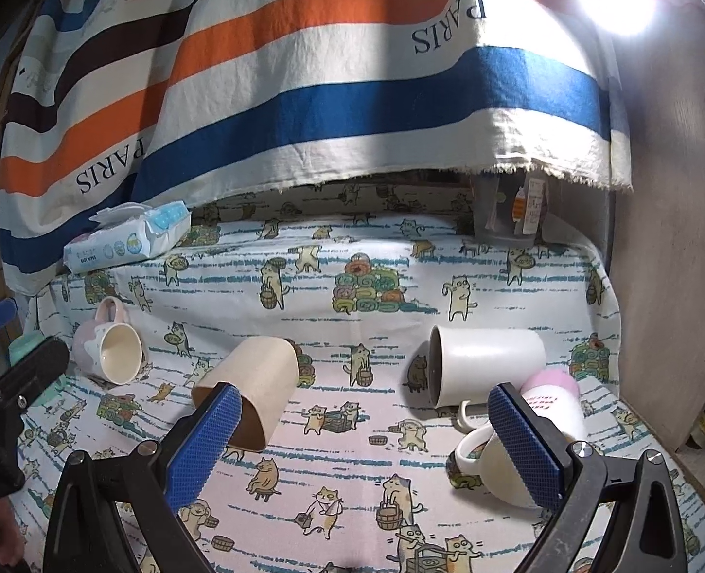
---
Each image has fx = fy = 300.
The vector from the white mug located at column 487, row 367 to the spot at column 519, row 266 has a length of 12.4 cm.
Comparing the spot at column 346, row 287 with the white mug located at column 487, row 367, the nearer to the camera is the white mug located at column 487, row 367.
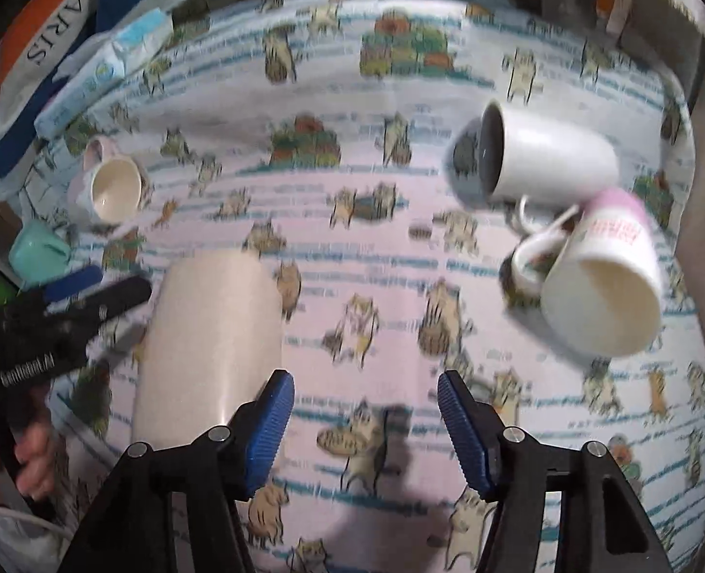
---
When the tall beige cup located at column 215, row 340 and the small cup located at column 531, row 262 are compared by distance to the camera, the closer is the tall beige cup.
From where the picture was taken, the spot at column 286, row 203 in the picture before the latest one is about 43.8 cm away.
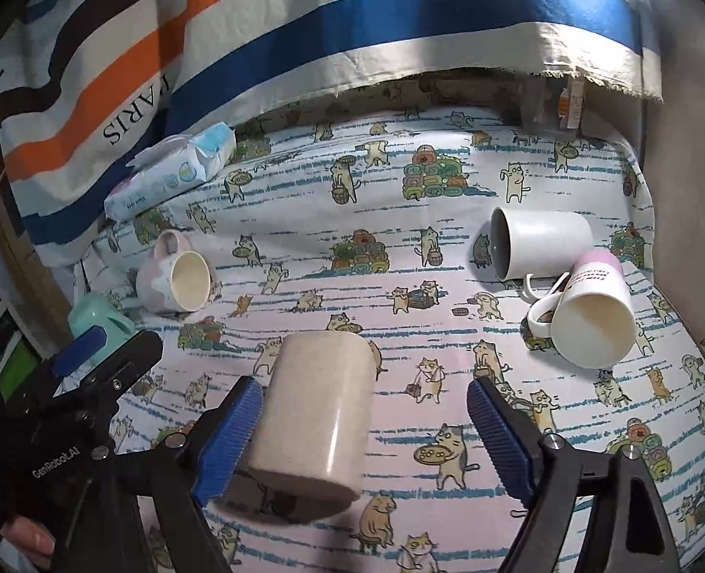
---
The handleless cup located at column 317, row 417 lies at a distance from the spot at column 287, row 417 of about 1.8 cm.
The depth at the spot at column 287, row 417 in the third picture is 15.7 cm.
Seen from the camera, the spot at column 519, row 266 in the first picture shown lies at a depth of 29.1 cm.
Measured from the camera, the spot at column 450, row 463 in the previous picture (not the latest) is 13.1 cm away.
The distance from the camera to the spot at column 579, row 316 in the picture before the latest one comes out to 14.3 cm.
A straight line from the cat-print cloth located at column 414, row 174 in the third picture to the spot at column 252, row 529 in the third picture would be 36.1 cm long.
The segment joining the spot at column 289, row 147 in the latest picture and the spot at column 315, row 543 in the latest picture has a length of 42.7 cm.
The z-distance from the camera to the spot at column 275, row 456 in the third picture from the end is 22.1 cm.
